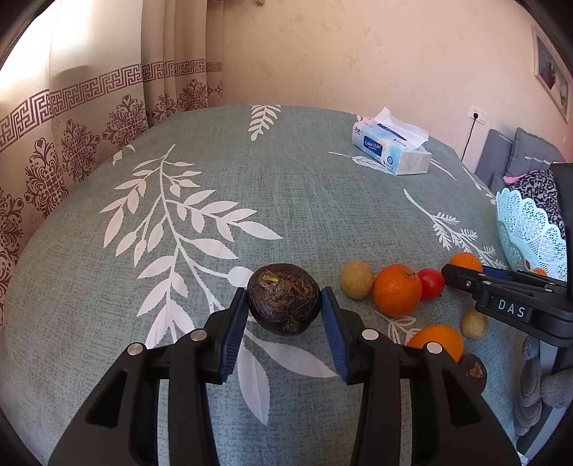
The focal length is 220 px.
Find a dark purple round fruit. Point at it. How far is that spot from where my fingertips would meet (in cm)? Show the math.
Where the fingertips would meet: at (283, 294), depth ≈ 13.1 cm
Dark purple round fruit: at (284, 299), depth ≈ 10.6 cm
Ahead = object depth − fingertip depth = 10.6 − 13.1 = -2.5 cm
Right of the fingertips ≈ 0.0 cm
Down from the fingertips ≈ -0.4 cm
Distance = √(ahead² + right² + down²) = √((-2.5)² + 0.0² + (-0.4)²) = 2.5 cm
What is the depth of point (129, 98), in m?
0.324
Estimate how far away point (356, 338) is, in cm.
7.8
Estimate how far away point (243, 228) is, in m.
0.199
